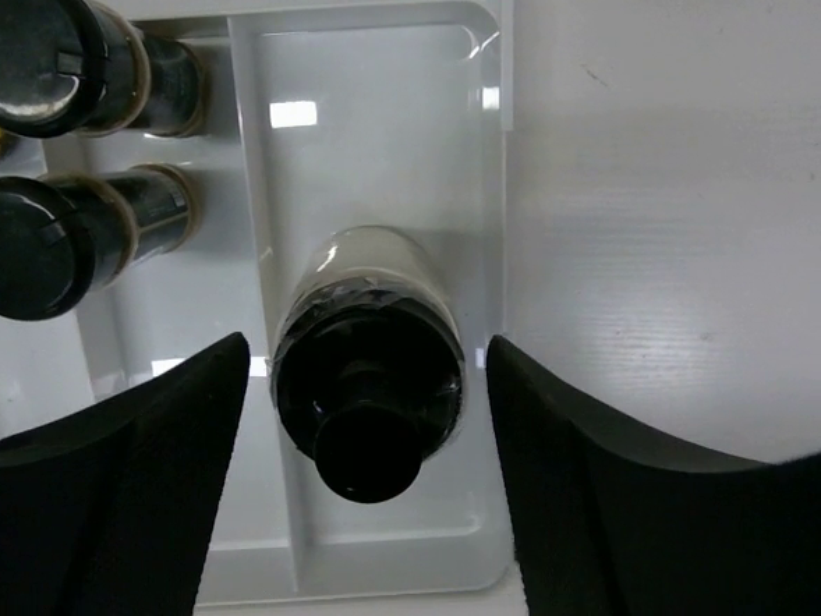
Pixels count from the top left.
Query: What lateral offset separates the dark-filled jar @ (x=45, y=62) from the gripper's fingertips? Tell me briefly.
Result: Roughly 8.1 centimetres left for the dark-filled jar @ (x=45, y=62).
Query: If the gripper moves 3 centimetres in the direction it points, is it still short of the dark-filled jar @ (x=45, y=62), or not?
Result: Yes.
